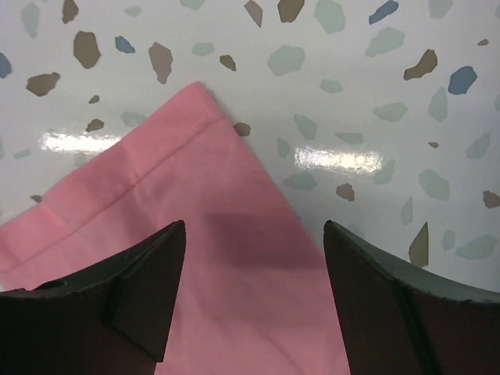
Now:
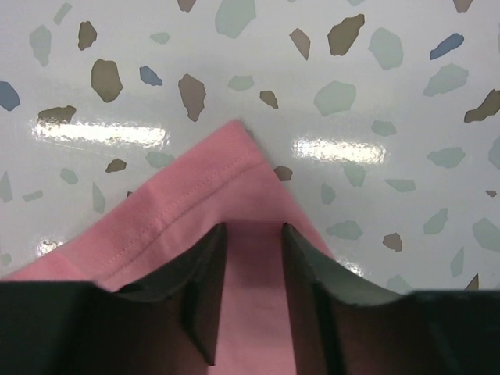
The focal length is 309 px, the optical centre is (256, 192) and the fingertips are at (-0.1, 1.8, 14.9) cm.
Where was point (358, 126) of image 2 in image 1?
[308, 85]
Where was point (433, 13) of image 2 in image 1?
out of view
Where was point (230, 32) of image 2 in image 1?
[193, 4]
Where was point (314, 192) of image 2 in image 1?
[271, 146]
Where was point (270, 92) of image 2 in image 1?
[229, 56]
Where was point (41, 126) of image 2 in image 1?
[29, 91]
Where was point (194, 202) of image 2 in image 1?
[164, 157]
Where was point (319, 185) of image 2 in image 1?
[275, 139]
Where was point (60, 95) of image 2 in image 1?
[47, 63]
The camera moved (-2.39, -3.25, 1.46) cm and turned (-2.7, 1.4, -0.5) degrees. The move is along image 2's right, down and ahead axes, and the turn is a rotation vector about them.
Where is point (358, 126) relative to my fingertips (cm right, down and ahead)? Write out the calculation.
In image 1: (308, 85)
Lens distortion: small
Without the rotation = (308, 85) rotated by (2.7, -1.4, 0.5) degrees = (302, 69)
Disparity in y = 69 - 126 = -57 px
Pixels from centre = 69 - 192 = -123 px
Depth = (focal length * move down - pixels from centre * move ahead) / disparity = (309 * (-3.25) - (-123) * 1.46) / (-57) = (-1004.25 - (-179.58)) / (-57) = -824.67 / (-57) = 14.5 cm
Right of the camera = (x - centre x) * depth / focal length = (358 - 256) * 14.5 / 309 = 4.8 cm
Down from the camera = (y - centre y) * depth / focal length = (126 - 192) * 14.5 / 309 = -3.1 cm
Offset = (right, down, depth) - fingertips = (4.8, -3.1, 14.5) - (-0.1, 1.8, 14.9) = (4.9, -4.9, -0.4) cm
Between the fingers? no
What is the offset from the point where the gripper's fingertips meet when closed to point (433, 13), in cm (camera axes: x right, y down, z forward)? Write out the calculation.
In image 1: out of view, so can't triangulate
Estimated depth: about 13.4 cm
Right of the camera: about 7.8 cm
Down from the camera: about -7.9 cm
Offset = (right, down, depth) - fingertips = (7.8, -7.9, 13.4) - (-0.1, 1.8, 14.9) = (7.9, -9.7, -1.5) cm
Between the fingers? no
